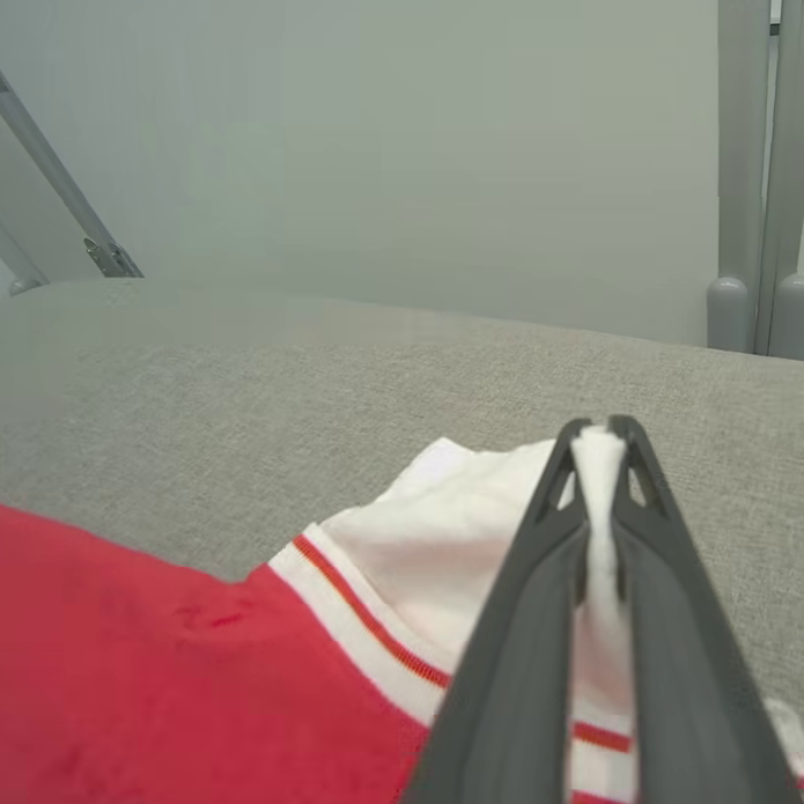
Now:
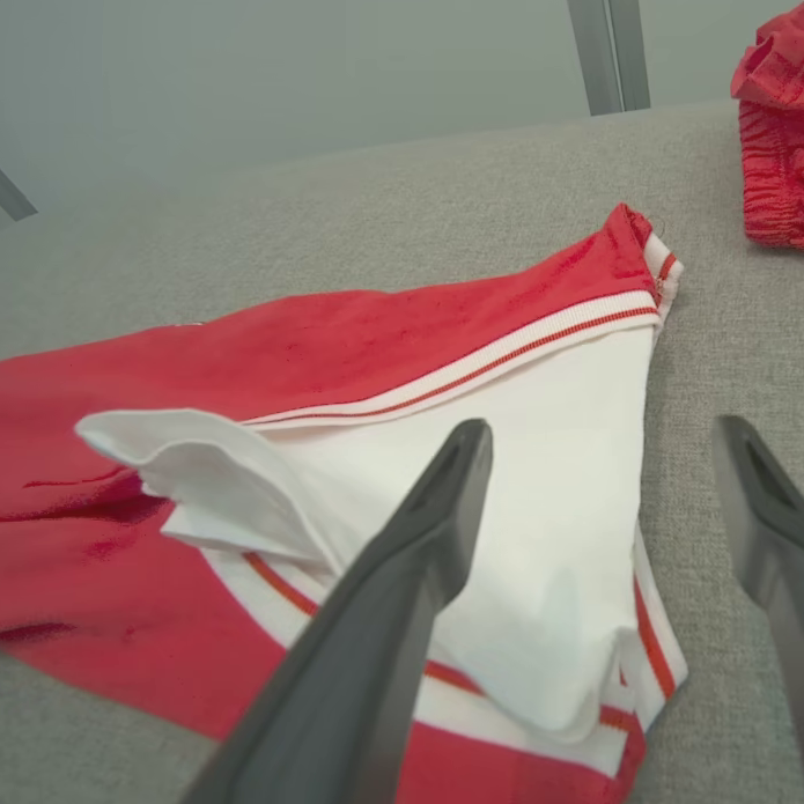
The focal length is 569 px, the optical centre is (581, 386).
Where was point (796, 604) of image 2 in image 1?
on the gripper
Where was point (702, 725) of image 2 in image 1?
out of view
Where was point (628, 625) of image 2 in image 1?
out of view
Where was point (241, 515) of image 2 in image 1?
out of view
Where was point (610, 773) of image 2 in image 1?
out of view
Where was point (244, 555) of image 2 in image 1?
out of view
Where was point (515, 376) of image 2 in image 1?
out of view
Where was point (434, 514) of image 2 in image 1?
on the gripper
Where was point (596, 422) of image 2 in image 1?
out of view
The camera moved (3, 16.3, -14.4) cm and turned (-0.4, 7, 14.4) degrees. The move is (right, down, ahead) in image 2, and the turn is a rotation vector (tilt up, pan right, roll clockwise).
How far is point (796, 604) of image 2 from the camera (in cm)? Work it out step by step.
Same point in image 1: it moves with the camera, so can't triangulate
Depth ≈ 7.2 cm
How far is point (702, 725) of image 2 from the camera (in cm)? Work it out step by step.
Same point in image 1: out of view, so can't triangulate
Depth ≈ 12.5 cm
